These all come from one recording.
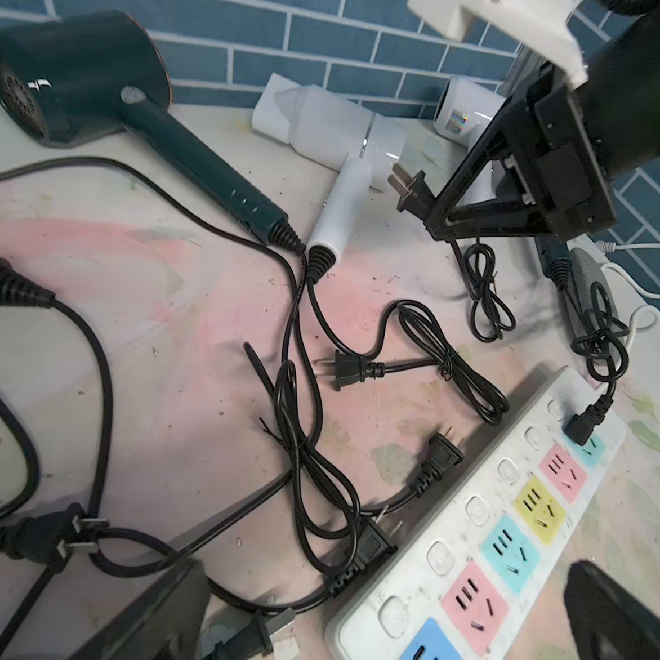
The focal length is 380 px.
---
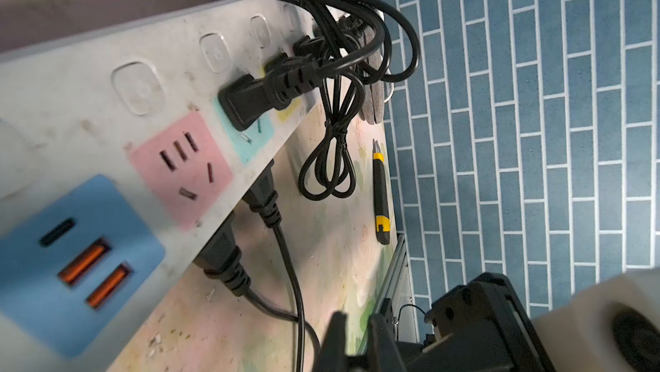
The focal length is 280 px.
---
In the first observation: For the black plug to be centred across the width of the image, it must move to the right.
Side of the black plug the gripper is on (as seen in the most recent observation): right
